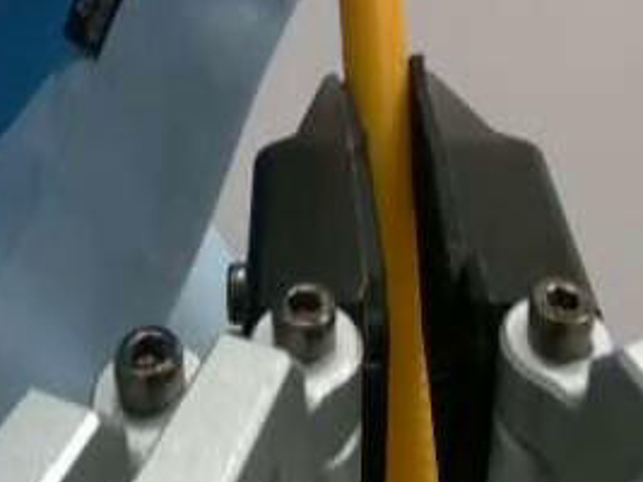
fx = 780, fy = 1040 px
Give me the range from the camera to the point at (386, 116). Roughly 12.8 cm from the viewpoint.
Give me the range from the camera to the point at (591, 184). Roughly 67.9 cm from the viewpoint.
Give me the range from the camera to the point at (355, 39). Roughly 13.0 cm from the viewpoint.
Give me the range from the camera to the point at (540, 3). Roughly 68.0 cm from the viewpoint.
